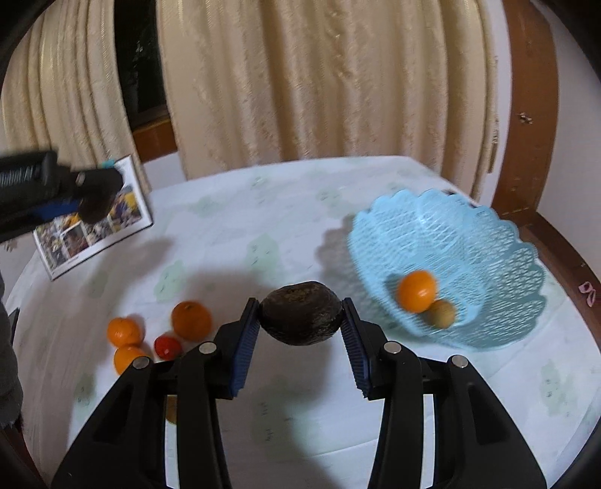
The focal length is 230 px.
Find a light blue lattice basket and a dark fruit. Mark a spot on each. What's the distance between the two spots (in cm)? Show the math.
Light blue lattice basket: pixel (485, 270), depth ~ 20.4 cm
Dark fruit: pixel (303, 313), depth ~ 10.2 cm
Gap across the image ~ 21.6 cm
Depth gap = 20.4 - 10.2 = 10.2 cm
Straight-line distance = sqrt(gap across the image**2 + depth gap**2) = sqrt(21.6**2 + 10.2**2) = 23.9 cm
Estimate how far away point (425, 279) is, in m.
0.175
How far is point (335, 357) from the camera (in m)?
0.170
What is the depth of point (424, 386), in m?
0.060
